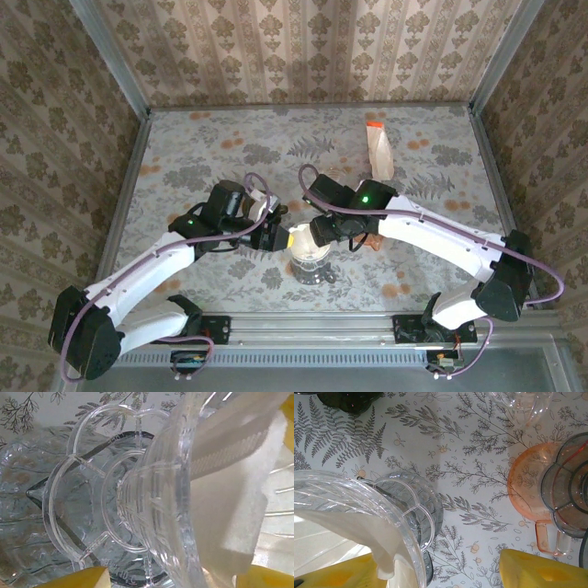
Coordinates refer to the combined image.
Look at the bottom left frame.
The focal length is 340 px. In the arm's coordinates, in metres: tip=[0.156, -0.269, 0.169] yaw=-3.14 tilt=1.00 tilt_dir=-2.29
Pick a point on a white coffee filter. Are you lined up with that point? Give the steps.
White coffee filter: pixel (234, 491)
Spot straight below the gripper: (173, 580)
Error right in the picture ~ 0.009 m
Error up in the picture ~ 0.024 m
Picture right, in the arm's axes = (cos(yaw), sin(yaw)) = (cos(-3.14), sin(-3.14)) = (-1.000, -0.002)
Picture up, in the arm's axes = (-sin(yaw), cos(yaw)) = (0.002, -1.000)
Move = error right * picture right + error up * picture up = 0.009 * (-1.000, -0.002) + 0.024 * (0.002, -1.000) = (-0.009, -0.024) m
Goal = tip + move = (0.156, -0.269) + (-0.009, -0.024) = (0.147, -0.293) m
Length of the move = sqrt((-0.009)**2 + (-0.024)**2) = 0.026 m
Lined up (within 0.02 m)? 0.026 >= 0.02, so no
